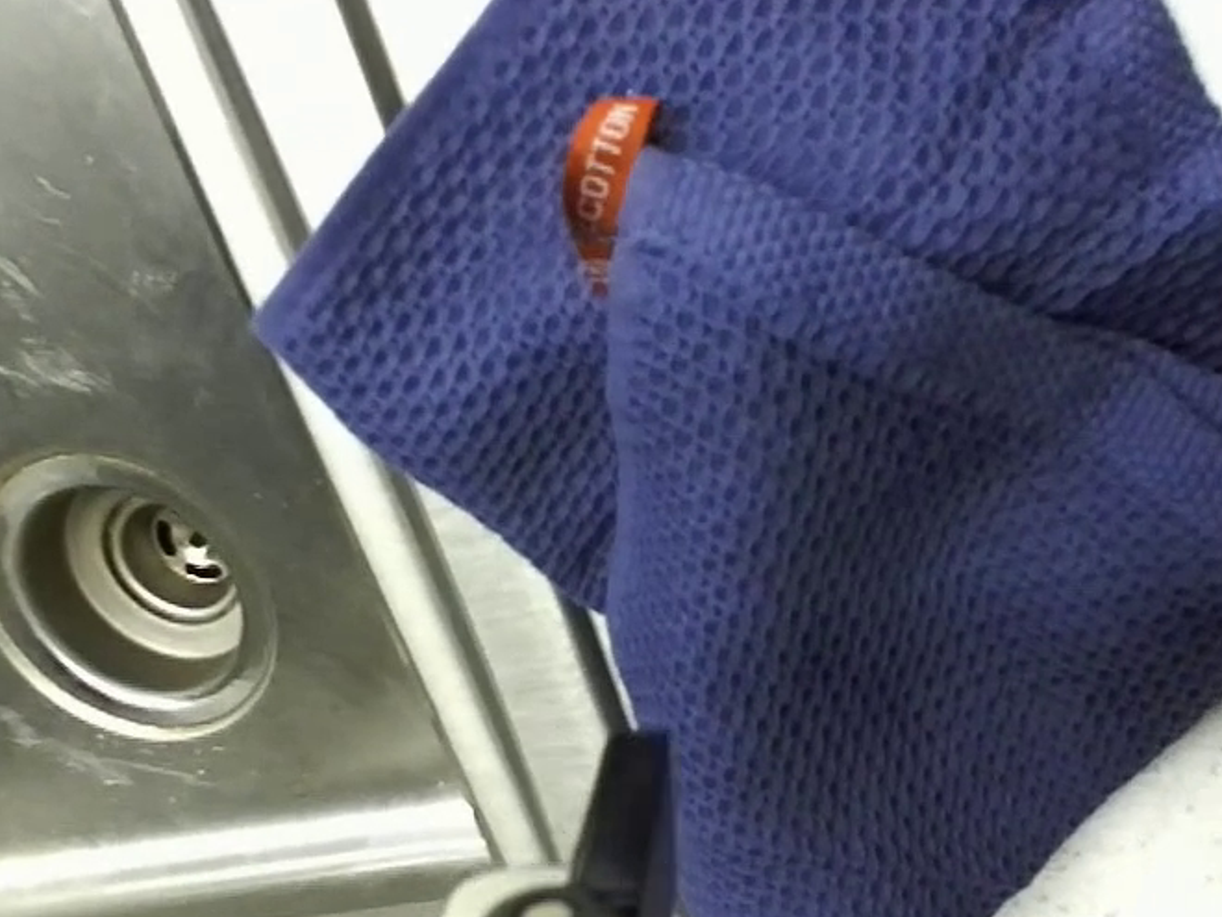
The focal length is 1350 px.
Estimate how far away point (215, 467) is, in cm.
46.4
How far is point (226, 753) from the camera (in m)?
0.522
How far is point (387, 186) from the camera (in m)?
0.248
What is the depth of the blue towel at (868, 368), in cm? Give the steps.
Physical size: about 16.2 cm
Edge pixels: (567, 593), (1215, 111)
Size in the image = sqrt((1215 - 567)^2 + (593 - 111)^2) = 808 px
Depth = focal length * physical size / size in the image = 1350 * 16.2 / 808 = 27.1 cm
